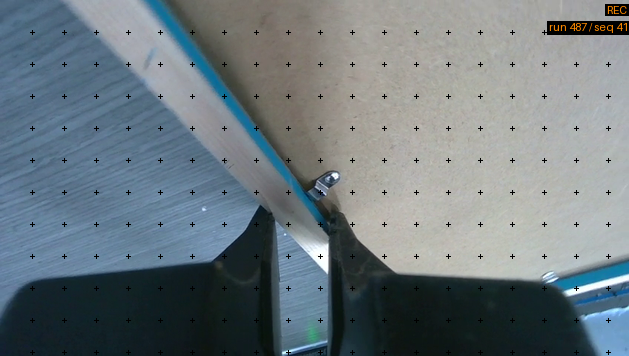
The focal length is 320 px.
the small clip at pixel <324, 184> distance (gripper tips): 18 millimeters
